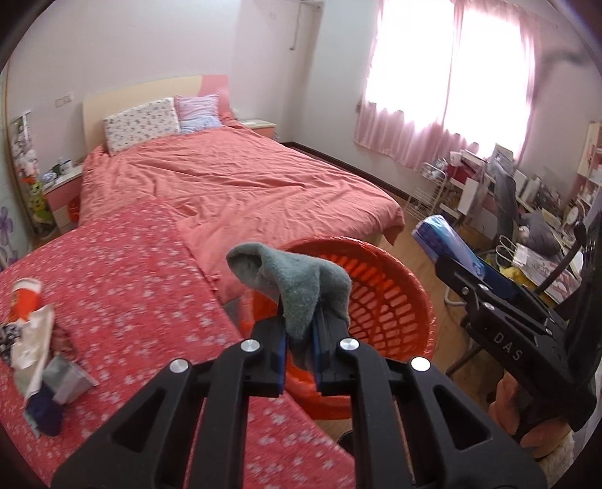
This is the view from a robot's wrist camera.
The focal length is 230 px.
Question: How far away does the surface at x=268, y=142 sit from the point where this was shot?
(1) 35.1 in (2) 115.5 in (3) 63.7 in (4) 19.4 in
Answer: 3

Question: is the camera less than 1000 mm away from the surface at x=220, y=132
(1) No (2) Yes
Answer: 1

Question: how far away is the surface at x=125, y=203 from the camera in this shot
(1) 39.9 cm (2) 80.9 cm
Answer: 2

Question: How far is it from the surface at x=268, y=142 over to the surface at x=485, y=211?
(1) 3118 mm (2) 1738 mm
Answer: 2

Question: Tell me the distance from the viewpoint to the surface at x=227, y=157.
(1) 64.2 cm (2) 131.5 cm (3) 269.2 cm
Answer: 2

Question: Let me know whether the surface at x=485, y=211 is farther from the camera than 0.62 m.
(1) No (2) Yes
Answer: 2

